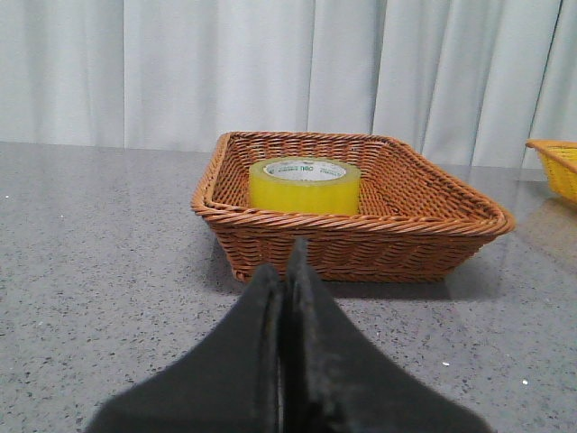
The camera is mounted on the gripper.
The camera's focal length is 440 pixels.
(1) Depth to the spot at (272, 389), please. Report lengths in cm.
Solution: 7.4 centimetres
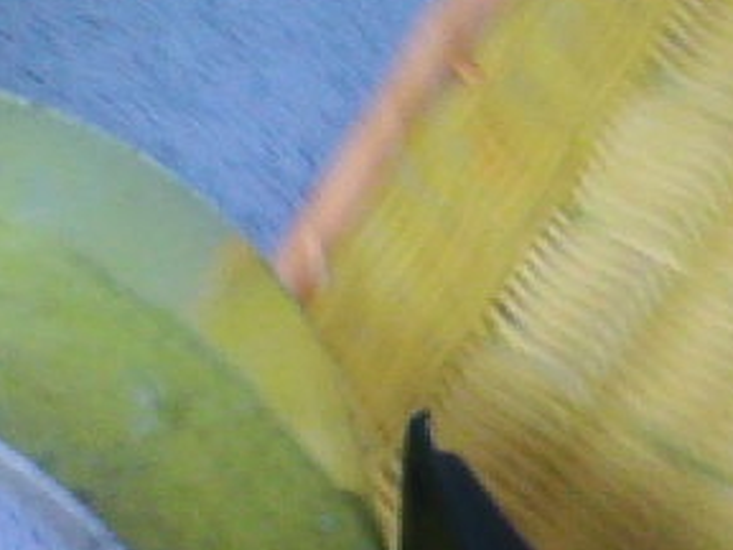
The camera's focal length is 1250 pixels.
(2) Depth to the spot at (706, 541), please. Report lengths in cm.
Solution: 33.3 centimetres
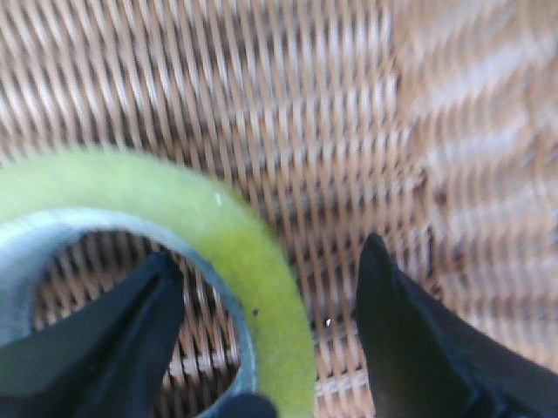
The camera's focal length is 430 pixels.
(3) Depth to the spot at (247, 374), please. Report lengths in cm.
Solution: 11.2 centimetres
